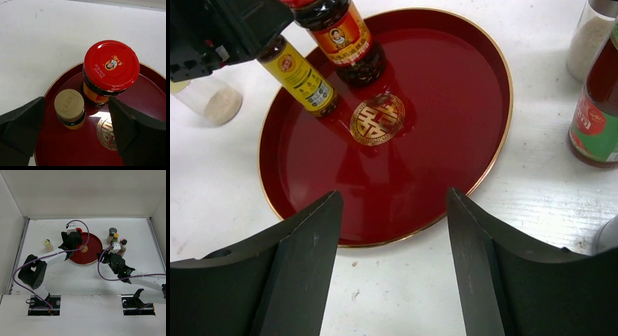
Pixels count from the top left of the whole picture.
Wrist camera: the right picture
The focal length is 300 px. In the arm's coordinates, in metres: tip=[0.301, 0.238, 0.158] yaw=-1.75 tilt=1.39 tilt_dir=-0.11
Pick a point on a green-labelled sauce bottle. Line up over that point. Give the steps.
Green-labelled sauce bottle: at (610, 102)
Spot straight below the gripper: (452, 249)
Offset right in the picture ≈ 0.123 m
Offset up in the picture ≈ 0.060 m
Picture right, in the arm's axes = (cos(yaw), sin(yaw)) = (cos(-1.75), sin(-1.75)) = (-0.178, -0.984)
Picture up, in the arm's axes = (-sin(yaw), cos(yaw)) = (0.984, -0.178)
Move = offset right × picture right + offset up × picture up = 0.123 × (-0.178, -0.984) + 0.060 × (0.984, -0.178) = (0.037, -0.132) m
New position = tip + move = (0.301, 0.238) + (0.037, -0.132) = (0.338, 0.106) m
Distance to move = √(0.037² + (-0.132)²) = 0.137 m
Lined up to begin with (within 0.02 m)? 0.137 ≥ 0.02, so no
